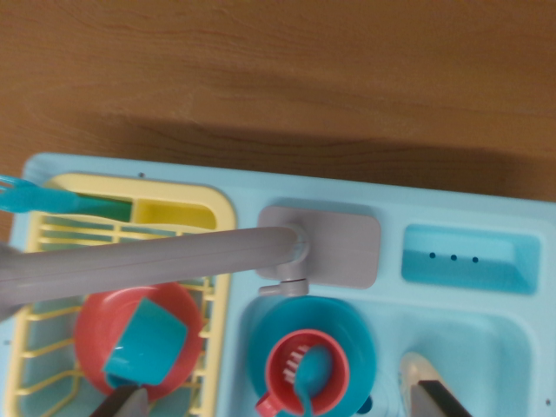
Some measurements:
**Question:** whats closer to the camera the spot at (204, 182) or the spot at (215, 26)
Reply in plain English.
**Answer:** It's the spot at (204, 182).

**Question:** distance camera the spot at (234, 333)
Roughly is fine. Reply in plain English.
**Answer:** About 367mm.

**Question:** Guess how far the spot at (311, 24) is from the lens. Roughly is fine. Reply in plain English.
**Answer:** That's 480mm.

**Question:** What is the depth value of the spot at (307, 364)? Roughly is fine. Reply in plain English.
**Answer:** The camera is 386mm from the spot at (307, 364).

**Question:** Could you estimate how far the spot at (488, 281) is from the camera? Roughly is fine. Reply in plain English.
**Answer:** The camera is 397mm from the spot at (488, 281).

